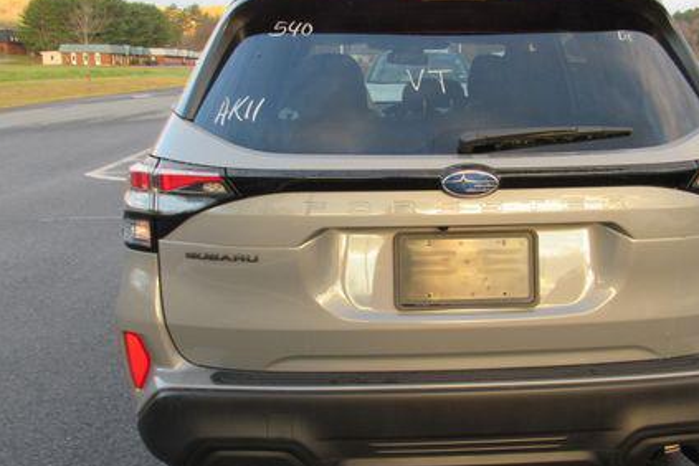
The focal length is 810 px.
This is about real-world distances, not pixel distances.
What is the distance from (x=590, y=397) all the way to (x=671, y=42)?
1.12m

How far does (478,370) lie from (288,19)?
3.84 feet

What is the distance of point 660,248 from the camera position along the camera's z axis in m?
2.11

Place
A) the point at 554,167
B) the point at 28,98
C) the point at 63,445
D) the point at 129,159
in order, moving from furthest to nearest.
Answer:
1. the point at 28,98
2. the point at 129,159
3. the point at 63,445
4. the point at 554,167

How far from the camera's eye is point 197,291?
222 centimetres

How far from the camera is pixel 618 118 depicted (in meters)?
2.21

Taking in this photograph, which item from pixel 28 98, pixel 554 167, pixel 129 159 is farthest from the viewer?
pixel 28 98

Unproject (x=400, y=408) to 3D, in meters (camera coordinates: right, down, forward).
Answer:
(0.13, 0.46, 2.11)

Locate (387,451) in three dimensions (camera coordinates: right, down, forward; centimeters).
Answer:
(10, 59, 218)

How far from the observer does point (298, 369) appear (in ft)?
7.16

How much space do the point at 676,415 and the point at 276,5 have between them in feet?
5.37

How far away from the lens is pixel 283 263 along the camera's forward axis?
2142 mm

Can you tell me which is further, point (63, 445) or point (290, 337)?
point (63, 445)

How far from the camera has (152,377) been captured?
2.30 metres

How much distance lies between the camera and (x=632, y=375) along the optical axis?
211cm

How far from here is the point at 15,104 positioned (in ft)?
91.5

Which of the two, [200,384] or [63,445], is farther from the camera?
[63,445]

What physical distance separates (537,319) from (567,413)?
261mm

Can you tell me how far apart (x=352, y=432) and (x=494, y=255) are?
0.60 m

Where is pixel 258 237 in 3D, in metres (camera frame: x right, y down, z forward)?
(-0.24, 0.01, 2.14)

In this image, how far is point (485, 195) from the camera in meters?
2.08

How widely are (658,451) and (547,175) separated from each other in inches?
33.9

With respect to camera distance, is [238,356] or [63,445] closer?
[238,356]
